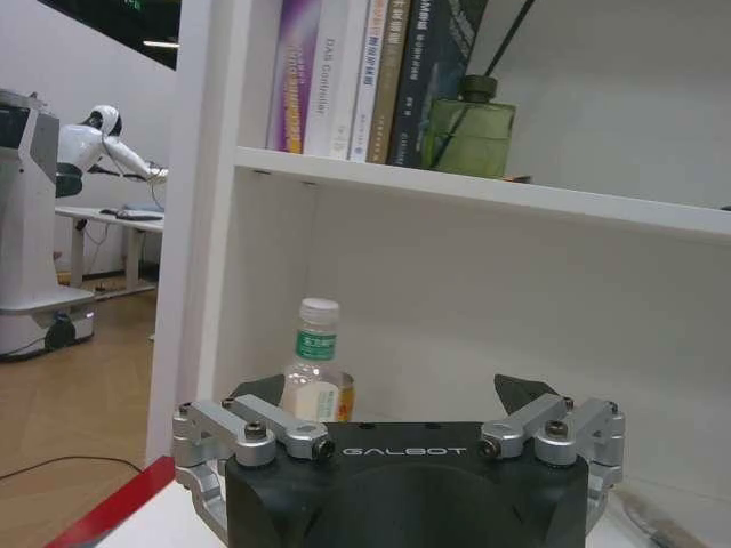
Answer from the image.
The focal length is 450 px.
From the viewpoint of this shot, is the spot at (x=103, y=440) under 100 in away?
yes
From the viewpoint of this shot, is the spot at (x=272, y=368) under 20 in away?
no
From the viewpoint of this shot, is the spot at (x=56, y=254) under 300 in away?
yes
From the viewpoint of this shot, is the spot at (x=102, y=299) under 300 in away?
yes
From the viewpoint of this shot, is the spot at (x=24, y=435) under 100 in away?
yes
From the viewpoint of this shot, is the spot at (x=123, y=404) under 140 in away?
yes
